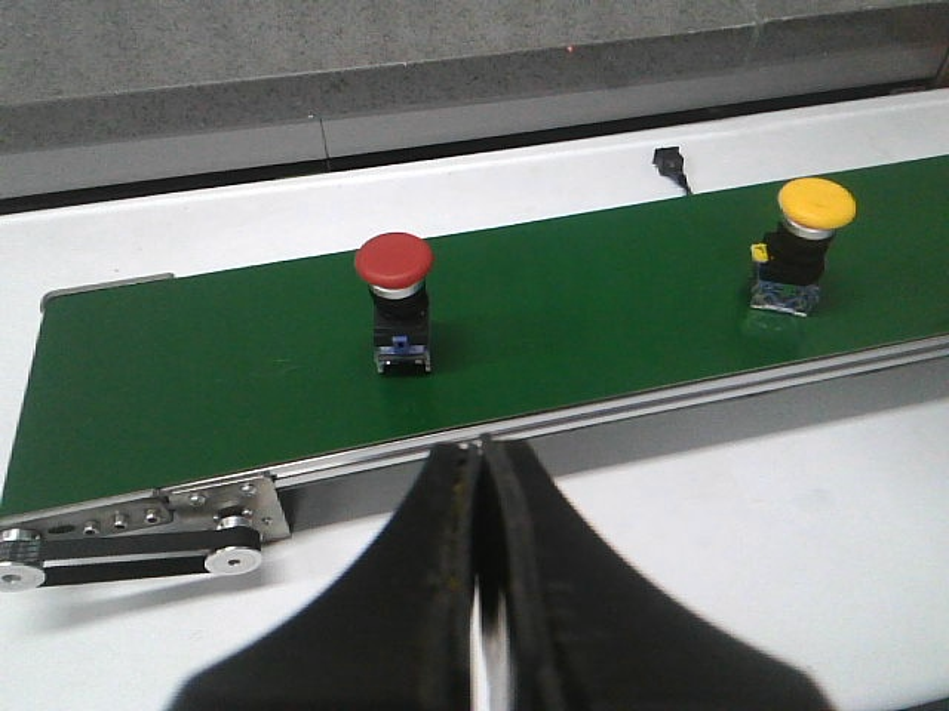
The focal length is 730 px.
A gripper closing on the red button at column 395, row 259 needs an opening of about 36mm.
The camera sees the red button at column 395, row 259 at a depth of 341mm.
The yellow button at column 816, row 203 appears at a camera distance of 378mm.
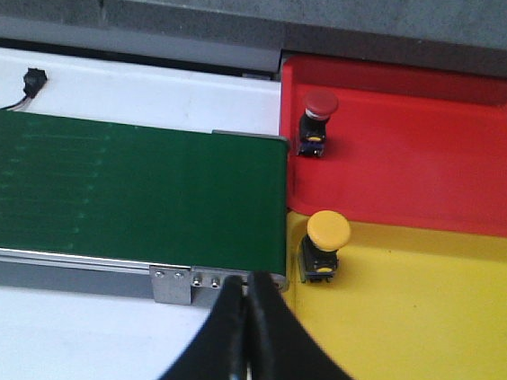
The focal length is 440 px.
The camera sees the yellow button at column 327, row 230 at a depth of 376mm.
The red tray at column 427, row 163 appears at a camera distance of 532mm.
